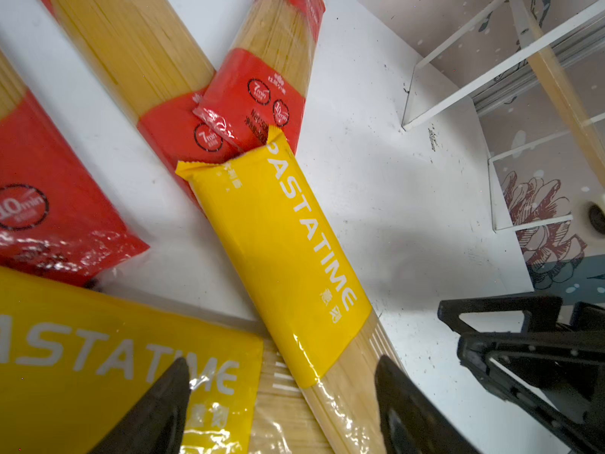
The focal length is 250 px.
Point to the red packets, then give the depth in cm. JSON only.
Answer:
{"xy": [18, 197], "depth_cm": 10.8}

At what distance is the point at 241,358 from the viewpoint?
15.1cm

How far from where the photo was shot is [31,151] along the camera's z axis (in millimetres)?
116

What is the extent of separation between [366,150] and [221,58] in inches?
7.93

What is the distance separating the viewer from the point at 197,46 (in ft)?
0.668

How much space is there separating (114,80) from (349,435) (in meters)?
0.261

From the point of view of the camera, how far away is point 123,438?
59 mm

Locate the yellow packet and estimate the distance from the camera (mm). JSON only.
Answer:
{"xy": [284, 252], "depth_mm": 168}

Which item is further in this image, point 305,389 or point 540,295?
point 540,295

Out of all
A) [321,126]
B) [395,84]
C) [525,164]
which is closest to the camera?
[321,126]

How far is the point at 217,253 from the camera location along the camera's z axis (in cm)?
18.5

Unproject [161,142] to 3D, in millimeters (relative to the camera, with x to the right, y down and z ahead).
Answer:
(-94, -53, 162)

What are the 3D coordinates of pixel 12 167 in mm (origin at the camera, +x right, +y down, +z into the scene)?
(-139, -27, 109)

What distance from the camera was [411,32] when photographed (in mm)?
565

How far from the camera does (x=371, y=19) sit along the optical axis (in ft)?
1.559

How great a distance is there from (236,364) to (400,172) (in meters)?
0.330

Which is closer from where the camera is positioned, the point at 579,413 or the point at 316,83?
the point at 579,413

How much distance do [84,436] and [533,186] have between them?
86.3cm

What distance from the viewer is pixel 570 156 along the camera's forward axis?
2.008 feet
